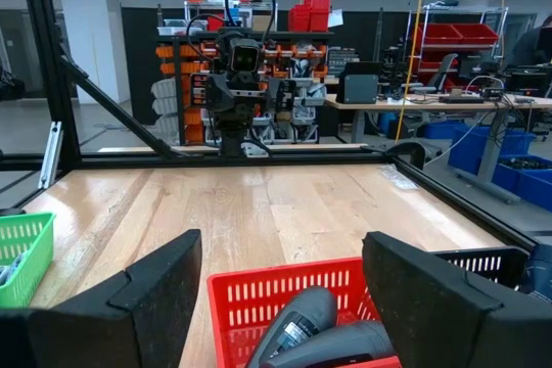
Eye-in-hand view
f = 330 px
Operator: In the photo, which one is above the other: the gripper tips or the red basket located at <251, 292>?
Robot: The gripper tips
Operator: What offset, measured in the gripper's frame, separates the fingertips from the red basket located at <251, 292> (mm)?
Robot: Left 7 mm, then down 138 mm, then forward 147 mm
